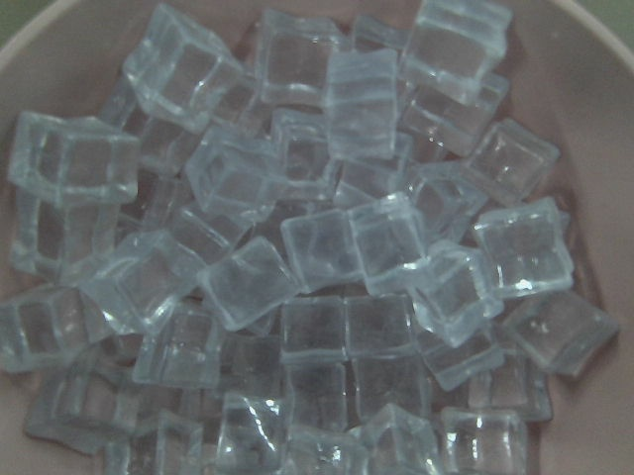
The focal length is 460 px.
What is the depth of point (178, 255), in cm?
14.7
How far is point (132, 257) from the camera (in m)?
0.140
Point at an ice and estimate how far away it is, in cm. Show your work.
Location: (73, 162)
Opposite edges: (70, 205), (77, 117)
Apparent size = sqrt((77 - 70)^2 + (205 - 117)^2) = 88 px
Real size: about 2.6 cm
Depth = focal length * real size / apparent size = 460 * 2.6 / 88 = 13.6 cm
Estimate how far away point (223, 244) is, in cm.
15.2
